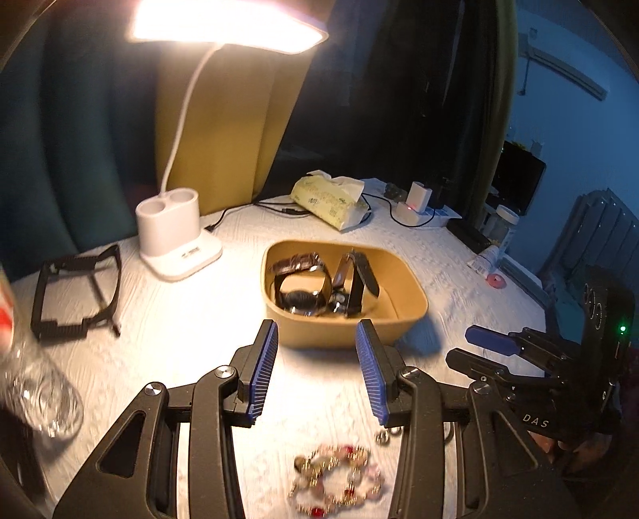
Question: How far off is the lit white desk lamp at (x=176, y=236) from the tissue pack at (x=332, y=200)?
Answer: 0.247 m.

Question: Looking at this photo, what's the depth of the tan box at (x=415, y=308)?
Answer: 0.244 m.

Question: From this vantage point, how far off is point (x=432, y=308)?
Answer: 0.304 m.

Question: Tell me how far into the scene the tissue pack at (x=332, y=200) sits, measured from the camera.
Answer: 0.398 m.

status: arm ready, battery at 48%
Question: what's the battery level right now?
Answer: the battery is at 48%.

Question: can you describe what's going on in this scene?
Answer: a gripper with blue-padded jaws is reaching over a table with a white cover, where a yellowish bin holds a couple of watches and some beaded jewelry lies in front. a white lamp, a pack of tissues, a black frame and a clear plastic bottle are also on the table. a second gripper is on the right, with curtains and a dim blue-lit room behind.

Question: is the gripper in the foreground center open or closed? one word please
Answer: open

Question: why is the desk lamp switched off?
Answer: it's actually switched on and shining brightly.

